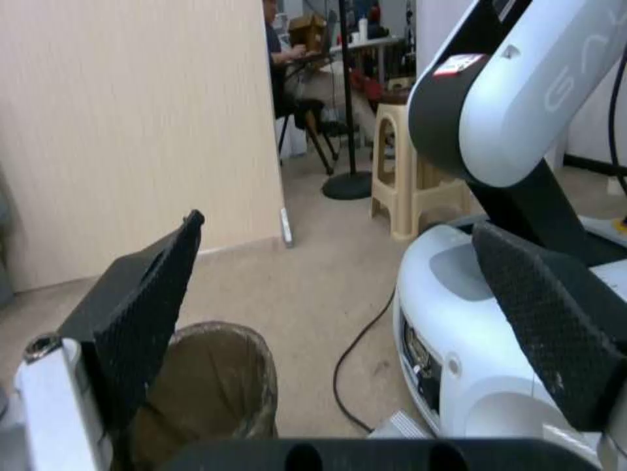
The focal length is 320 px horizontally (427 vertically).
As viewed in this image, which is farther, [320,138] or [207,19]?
[320,138]

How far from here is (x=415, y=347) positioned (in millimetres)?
649

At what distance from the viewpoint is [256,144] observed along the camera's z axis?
1.389 m

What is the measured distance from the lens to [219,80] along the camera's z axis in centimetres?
131.0

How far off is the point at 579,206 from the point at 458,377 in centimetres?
129.9

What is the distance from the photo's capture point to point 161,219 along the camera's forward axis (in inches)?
54.64

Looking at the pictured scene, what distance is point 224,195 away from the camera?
1412 millimetres

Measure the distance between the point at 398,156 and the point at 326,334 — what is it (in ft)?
2.144

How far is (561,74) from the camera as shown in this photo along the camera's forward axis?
389 millimetres

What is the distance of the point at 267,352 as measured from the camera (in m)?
0.444

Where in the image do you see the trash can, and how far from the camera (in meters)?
(215, 386), 0.528 meters

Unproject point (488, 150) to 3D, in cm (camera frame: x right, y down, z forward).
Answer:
(22.9, -8.4, 41.7)

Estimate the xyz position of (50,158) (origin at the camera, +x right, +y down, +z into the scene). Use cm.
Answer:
(-105.8, -23.0, 126.0)

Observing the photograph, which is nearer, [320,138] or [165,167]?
[165,167]

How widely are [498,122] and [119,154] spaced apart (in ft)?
4.534

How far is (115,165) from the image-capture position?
51.54 inches

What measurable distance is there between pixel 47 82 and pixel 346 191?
1370 millimetres
